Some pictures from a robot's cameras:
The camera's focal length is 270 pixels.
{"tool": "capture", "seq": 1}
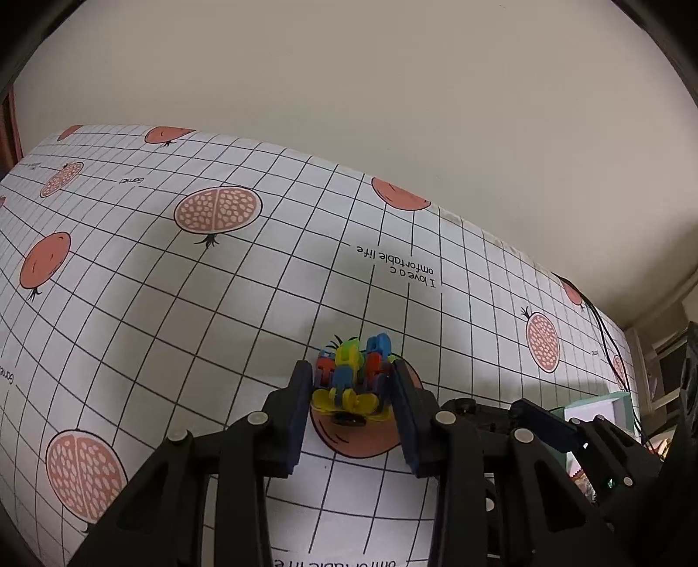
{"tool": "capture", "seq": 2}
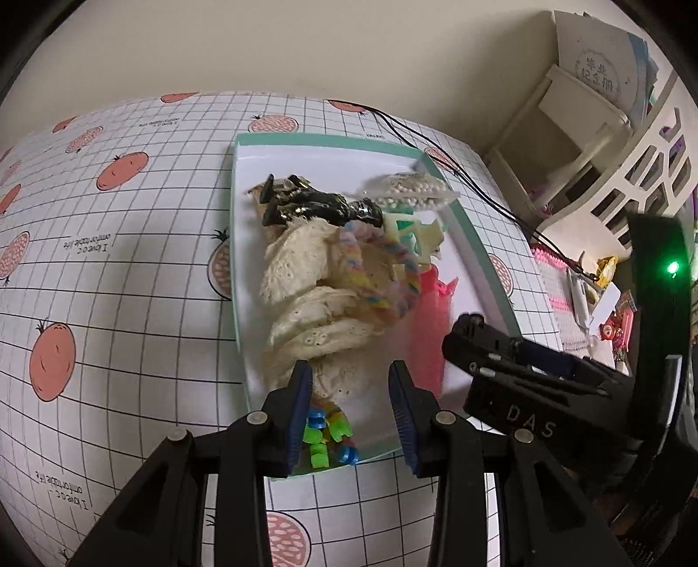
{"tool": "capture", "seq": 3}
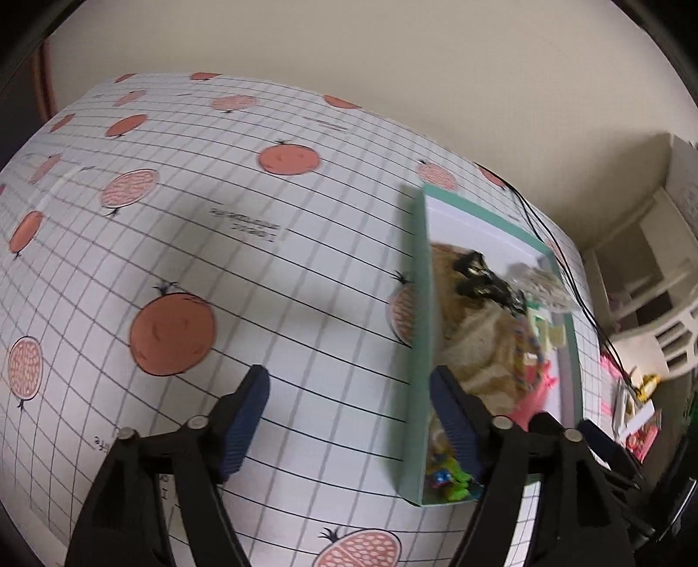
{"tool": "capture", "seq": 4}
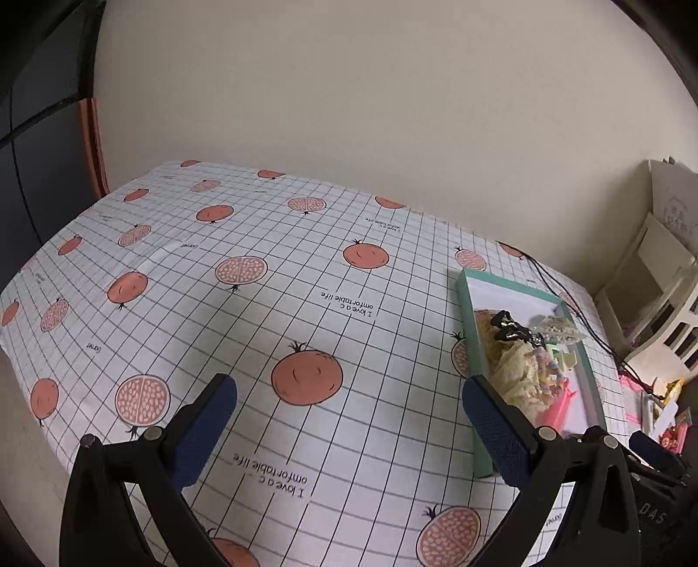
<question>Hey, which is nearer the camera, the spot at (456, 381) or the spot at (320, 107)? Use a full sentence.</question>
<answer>Of the two, the spot at (456, 381) and the spot at (320, 107), the one nearest the camera is the spot at (456, 381).</answer>
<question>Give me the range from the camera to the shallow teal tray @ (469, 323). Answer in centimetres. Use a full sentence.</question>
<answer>The range from the camera to the shallow teal tray @ (469, 323) is 31.2 centimetres.</answer>
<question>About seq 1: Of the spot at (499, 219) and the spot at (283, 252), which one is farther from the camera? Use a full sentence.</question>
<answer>Looking at the spot at (283, 252) and the spot at (499, 219), the one further back is the spot at (499, 219).</answer>
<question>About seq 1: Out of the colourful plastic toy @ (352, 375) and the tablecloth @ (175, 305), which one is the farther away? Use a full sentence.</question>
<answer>Measured from the camera, the farther of the colourful plastic toy @ (352, 375) and the tablecloth @ (175, 305) is the tablecloth.</answer>
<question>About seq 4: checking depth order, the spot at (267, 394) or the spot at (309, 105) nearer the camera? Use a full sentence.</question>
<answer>For the spot at (267, 394) versus the spot at (309, 105), closer to the camera is the spot at (267, 394).</answer>
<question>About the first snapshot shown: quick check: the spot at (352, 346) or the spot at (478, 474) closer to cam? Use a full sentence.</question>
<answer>Looking at the spot at (352, 346) and the spot at (478, 474), the camera sits closer to the spot at (478, 474).</answer>
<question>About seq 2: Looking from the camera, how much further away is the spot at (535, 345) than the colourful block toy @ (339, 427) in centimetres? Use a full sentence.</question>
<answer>How much farther the spot at (535, 345) is than the colourful block toy @ (339, 427) from the camera: 4.2 centimetres.</answer>
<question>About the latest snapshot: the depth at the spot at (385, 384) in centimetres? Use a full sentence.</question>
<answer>The distance from the camera to the spot at (385, 384) is 26.1 centimetres.</answer>
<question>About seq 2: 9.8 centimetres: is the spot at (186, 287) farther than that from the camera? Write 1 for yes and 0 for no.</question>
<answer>1</answer>
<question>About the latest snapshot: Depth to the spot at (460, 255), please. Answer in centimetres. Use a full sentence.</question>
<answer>The photo places the spot at (460, 255) at a depth of 44.7 centimetres.</answer>
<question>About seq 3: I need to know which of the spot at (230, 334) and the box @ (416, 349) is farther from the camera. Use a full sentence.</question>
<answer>Checking the spot at (230, 334) against the box @ (416, 349), the farther from the camera turns out to be the box @ (416, 349).</answer>
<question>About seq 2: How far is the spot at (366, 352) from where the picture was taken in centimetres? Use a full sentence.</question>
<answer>The depth at the spot at (366, 352) is 17.0 centimetres.</answer>
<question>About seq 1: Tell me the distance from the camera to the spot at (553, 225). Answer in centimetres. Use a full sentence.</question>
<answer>From the look of it, the spot at (553, 225) is 27.1 centimetres from the camera.</answer>
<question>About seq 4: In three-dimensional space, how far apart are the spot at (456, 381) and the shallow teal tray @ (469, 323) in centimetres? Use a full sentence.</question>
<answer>In the real scene, the spot at (456, 381) and the shallow teal tray @ (469, 323) are separated by 8.0 centimetres, point to point.</answer>
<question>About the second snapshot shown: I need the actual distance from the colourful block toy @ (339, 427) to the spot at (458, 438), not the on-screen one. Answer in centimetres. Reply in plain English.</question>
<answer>Straight-line distance, the colourful block toy @ (339, 427) to the spot at (458, 438): 7.4 centimetres.</answer>
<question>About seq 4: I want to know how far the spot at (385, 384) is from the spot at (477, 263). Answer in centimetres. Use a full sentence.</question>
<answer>A string stretched from the spot at (385, 384) to the spot at (477, 263) would measure 30.5 centimetres.</answer>
